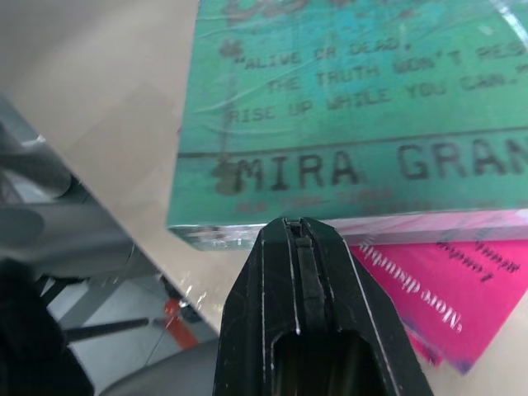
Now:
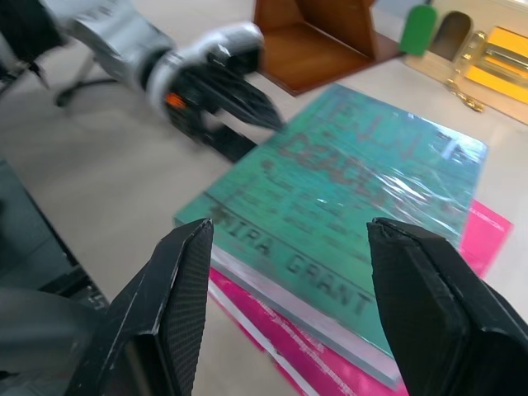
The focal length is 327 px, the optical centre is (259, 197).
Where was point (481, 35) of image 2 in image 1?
out of view
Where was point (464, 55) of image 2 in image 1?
out of view
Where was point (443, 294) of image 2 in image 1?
on the gripper
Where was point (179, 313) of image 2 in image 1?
on the gripper
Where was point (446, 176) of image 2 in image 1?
out of view
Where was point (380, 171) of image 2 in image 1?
out of view
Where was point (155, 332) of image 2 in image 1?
on the gripper
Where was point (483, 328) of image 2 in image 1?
on the gripper
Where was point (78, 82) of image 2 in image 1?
out of view
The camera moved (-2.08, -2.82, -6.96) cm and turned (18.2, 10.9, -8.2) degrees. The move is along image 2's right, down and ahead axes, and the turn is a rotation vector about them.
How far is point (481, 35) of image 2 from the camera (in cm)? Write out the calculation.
Same point in image 1: out of view, so can't triangulate
Depth by eye ≈ 41.3 cm
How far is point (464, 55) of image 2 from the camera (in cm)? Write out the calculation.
Same point in image 1: out of view, so can't triangulate
Depth by eye ≈ 43.2 cm
